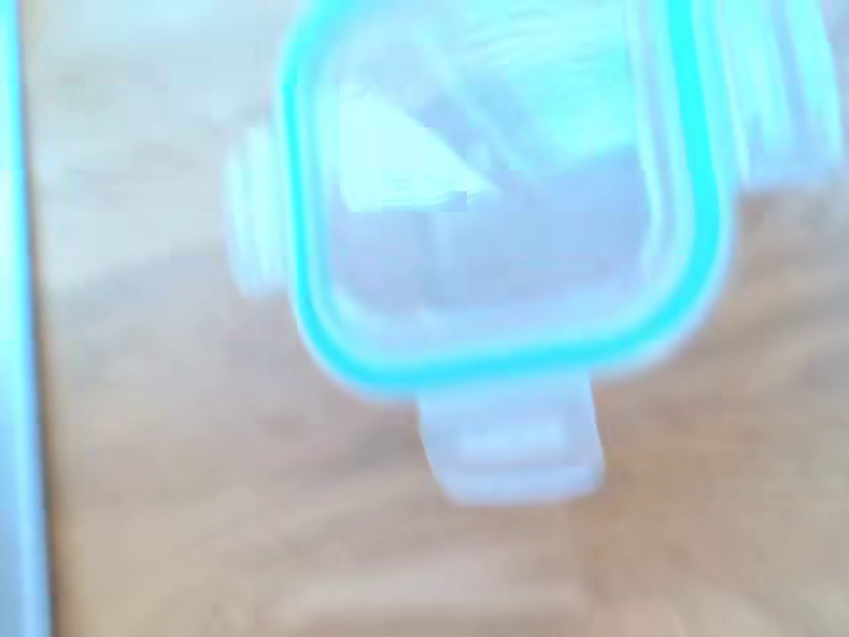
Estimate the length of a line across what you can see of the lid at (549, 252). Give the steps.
Actual span ~ 19.7 cm
Edge pixels: (230, 252), (728, 252)
Span in pixels = 728 - 230 = 498 px
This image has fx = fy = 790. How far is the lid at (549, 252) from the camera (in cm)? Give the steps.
Depth = focal length * actual span / span in pixels = 790 * 19.7 / 498 = 31.3 cm
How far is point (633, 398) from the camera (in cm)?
26.2
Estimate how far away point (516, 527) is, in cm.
27.3
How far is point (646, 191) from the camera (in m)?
0.27
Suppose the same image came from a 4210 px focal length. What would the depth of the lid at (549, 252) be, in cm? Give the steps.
Depth = focal length * actual span / span in pixels = 4210 * 19.7 / 498 = 166.5 cm
